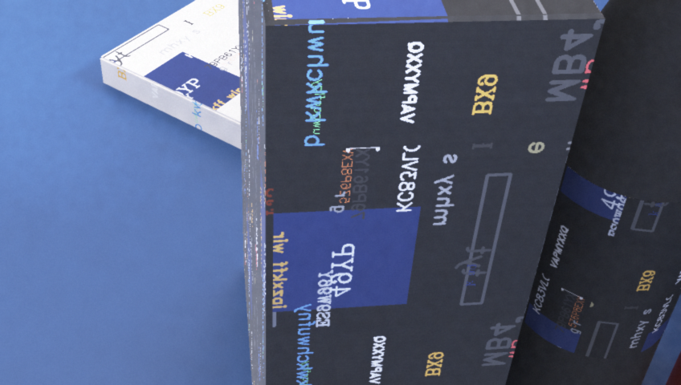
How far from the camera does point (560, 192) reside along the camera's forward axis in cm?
30.4

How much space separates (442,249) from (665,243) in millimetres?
116

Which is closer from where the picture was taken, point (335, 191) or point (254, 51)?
point (335, 191)

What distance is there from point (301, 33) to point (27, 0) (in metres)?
0.456

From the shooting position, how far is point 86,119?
1.608 feet

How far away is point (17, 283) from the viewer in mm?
400

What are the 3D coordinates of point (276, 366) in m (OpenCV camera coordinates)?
(-0.016, 0.044, 0.235)

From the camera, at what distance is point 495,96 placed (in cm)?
18.7

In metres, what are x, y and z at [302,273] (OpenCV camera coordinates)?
(-0.009, 0.019, 0.214)

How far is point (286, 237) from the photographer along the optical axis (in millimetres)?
205

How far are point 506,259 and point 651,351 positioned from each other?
0.504 feet

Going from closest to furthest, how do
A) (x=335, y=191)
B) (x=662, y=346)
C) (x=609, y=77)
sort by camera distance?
(x=335, y=191) < (x=609, y=77) < (x=662, y=346)

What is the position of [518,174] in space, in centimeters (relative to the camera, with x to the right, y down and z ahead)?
(3.9, -0.4, 20.2)

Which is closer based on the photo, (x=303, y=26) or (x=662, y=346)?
(x=303, y=26)

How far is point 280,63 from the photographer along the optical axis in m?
0.175

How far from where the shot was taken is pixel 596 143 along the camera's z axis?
283mm

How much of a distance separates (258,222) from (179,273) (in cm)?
17.9

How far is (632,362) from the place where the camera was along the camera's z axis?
34.0 cm

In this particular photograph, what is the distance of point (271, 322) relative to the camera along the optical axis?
224mm

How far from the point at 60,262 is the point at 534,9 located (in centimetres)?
29.1

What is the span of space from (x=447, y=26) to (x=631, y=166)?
127 mm

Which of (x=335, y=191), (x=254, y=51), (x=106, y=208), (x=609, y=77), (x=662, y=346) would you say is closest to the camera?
(x=335, y=191)

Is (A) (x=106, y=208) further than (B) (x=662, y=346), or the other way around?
(A) (x=106, y=208)
